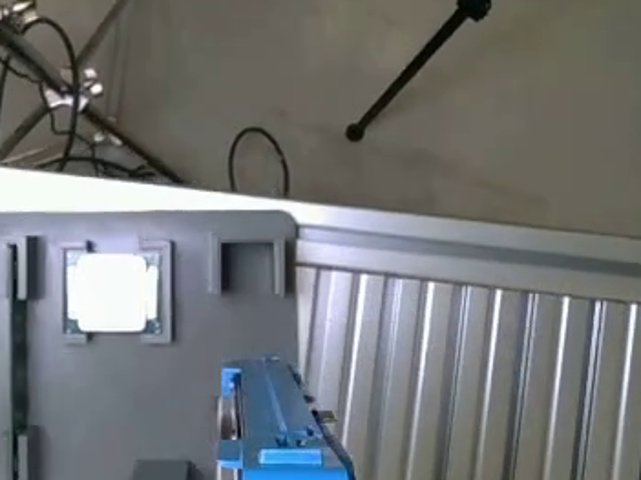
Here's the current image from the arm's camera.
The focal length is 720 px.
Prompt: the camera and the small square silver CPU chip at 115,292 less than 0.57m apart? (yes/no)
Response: Yes

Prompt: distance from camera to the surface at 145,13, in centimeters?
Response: 124.2cm

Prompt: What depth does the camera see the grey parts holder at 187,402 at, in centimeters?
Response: 40.6cm

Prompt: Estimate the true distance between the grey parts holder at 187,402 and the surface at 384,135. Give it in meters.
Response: 0.944m

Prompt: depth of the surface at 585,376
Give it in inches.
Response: 17.6in

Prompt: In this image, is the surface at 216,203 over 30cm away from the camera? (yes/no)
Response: Yes

